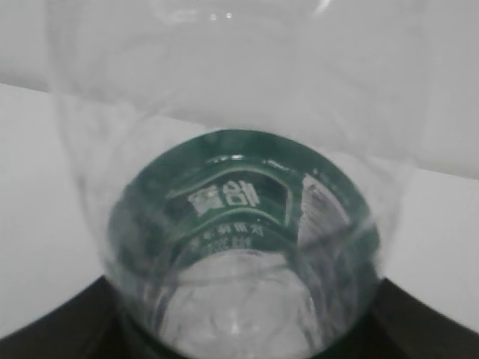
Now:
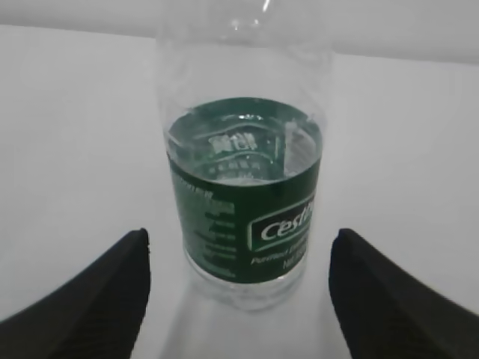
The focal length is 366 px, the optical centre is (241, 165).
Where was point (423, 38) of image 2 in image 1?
[434, 143]
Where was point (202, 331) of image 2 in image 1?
out of view
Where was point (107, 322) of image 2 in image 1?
on the gripper
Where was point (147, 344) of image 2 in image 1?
out of view
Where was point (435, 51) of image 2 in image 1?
[446, 157]
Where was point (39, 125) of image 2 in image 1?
[25, 213]
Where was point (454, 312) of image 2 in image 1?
on the gripper
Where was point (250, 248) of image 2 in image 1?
out of view
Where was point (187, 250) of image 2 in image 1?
out of view
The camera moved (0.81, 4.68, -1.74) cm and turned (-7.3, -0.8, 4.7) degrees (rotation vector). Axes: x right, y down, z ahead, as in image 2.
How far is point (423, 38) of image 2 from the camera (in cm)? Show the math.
In image 1: (434, 143)
Lens distortion: small
With the camera's turn undone = (434, 143) rotated by (7.3, 0.8, -4.7) degrees = (440, 79)
Shift in y = 79 − 38 = 41 px
Pixels from centre = 79 − 165 = -86 px
Depth = (focal length × move down − pixels from centre × move ahead) ÷ shift = (366 × 4.68 − (-86) × (-1.74)) ÷ 41 = (1712.88 − 149.64) ÷ 41 = 1563.24 ÷ 41 = 38.1 cm
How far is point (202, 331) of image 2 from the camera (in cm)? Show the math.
In image 1: out of view, so can't triangulate
Depth ≈ 16.8 cm
